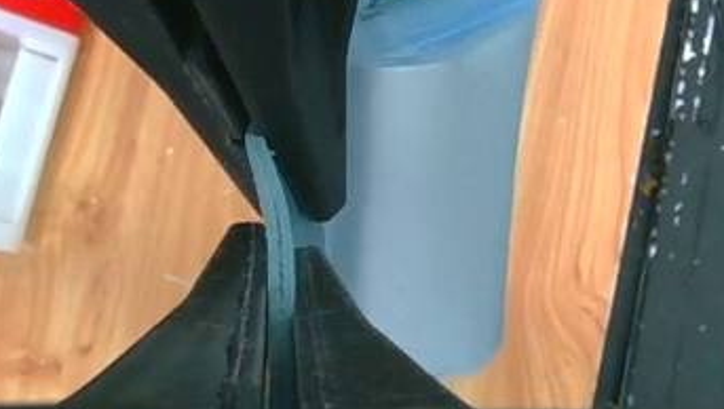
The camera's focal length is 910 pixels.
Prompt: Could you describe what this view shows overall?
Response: Black gripper fingers reach into the view with a thin bluish strip pinched between them, next to a pale, translucent blue-grey object with rounded corners. Beneath them is a light brown surface with visible grain. Part of a red and white item shows at the left, and a dark, scuffed edge runs down the right side.

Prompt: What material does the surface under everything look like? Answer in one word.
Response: Wood

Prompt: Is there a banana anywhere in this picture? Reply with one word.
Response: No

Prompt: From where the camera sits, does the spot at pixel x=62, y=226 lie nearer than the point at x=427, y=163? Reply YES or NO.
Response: NO

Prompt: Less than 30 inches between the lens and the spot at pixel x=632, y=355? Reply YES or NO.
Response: YES

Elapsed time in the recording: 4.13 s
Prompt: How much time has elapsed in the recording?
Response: The elapsed time is 4.13 s.

